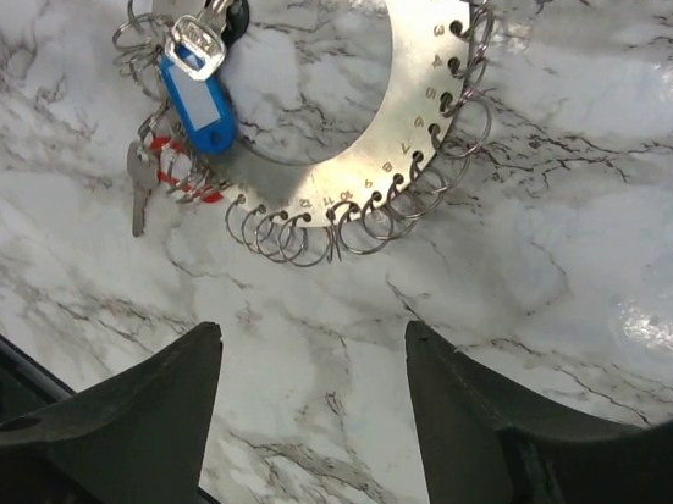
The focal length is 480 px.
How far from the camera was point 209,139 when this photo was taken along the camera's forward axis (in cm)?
21.5

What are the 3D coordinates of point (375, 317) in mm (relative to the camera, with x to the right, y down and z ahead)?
(17, 29, 212)

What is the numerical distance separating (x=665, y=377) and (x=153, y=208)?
0.240m

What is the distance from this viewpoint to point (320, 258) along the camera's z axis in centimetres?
21.4

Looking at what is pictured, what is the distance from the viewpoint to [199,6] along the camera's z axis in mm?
204

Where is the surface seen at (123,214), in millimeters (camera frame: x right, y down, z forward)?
(-119, -21, 266)

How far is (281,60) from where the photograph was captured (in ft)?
0.653

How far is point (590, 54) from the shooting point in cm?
15.2

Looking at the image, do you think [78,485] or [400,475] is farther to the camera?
[400,475]

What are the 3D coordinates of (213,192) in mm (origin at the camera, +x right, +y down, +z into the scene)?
(-59, -29, 231)

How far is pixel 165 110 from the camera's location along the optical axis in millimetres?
232

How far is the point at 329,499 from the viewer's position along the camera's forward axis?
0.257 meters

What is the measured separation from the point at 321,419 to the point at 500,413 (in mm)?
180

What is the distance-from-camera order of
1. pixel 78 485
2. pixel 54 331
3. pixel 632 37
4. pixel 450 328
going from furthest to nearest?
pixel 54 331, pixel 450 328, pixel 632 37, pixel 78 485

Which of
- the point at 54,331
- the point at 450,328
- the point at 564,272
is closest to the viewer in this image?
the point at 564,272

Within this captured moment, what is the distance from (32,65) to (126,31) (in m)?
0.077

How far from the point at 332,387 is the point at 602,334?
122 millimetres

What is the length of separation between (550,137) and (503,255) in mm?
45

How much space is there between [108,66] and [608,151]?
0.751 ft

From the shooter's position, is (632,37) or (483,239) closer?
(632,37)

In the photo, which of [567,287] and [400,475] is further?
[400,475]

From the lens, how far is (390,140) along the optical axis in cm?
18.6

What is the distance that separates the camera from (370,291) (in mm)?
210
